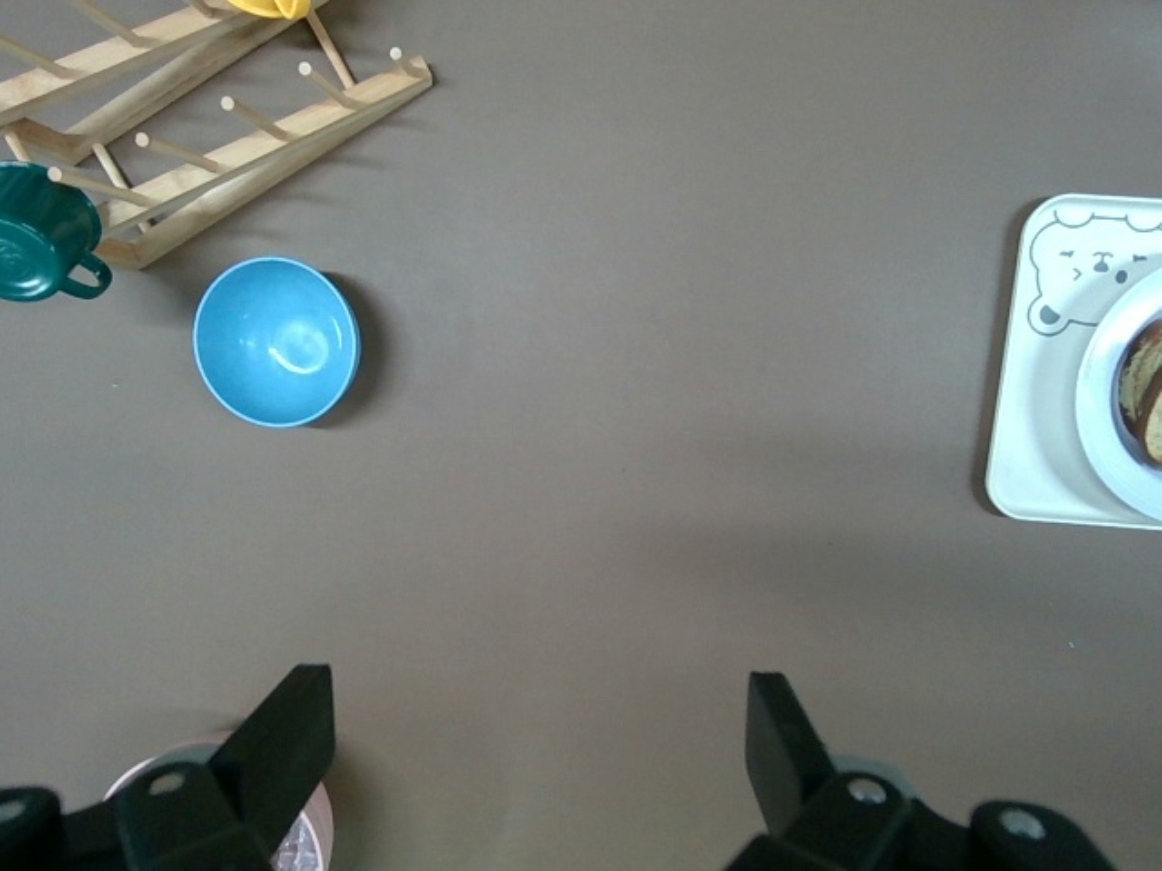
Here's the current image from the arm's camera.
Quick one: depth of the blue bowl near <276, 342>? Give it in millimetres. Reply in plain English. Along the camera's viewing axis, the blue bowl near <276, 342> is 598 mm out.
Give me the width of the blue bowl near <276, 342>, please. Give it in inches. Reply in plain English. The estimated width of the blue bowl near <276, 342> is 5.2 in.
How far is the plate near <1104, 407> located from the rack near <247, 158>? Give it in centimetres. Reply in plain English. The 3D distance between the plate near <1104, 407> and the rack near <247, 158> comes to 71.5 cm.
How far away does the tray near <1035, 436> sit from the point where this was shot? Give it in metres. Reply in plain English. From the viewpoint of this photo, the tray near <1035, 436> is 0.590 m away.
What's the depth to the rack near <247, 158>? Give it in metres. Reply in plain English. The rack near <247, 158> appears at a camera distance of 0.542 m.
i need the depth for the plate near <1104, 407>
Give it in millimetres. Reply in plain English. From the lens, the plate near <1104, 407> is about 573 mm away.
